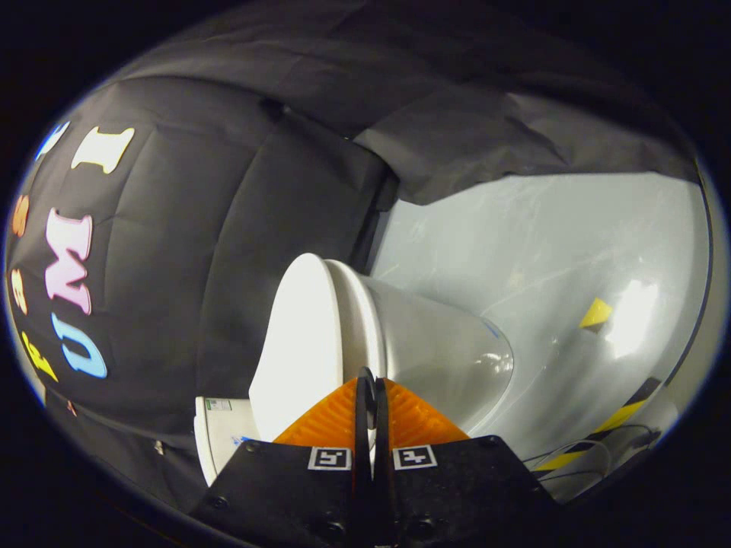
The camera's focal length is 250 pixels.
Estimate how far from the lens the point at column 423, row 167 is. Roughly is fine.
71 cm.
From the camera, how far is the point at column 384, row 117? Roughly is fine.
57 cm.
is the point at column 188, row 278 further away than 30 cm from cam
Yes.
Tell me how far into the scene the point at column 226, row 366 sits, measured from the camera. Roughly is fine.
72 cm.
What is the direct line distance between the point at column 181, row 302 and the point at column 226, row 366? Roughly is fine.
31 cm.
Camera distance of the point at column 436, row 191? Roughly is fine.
72 cm.
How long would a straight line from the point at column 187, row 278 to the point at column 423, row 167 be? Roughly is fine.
80 cm.
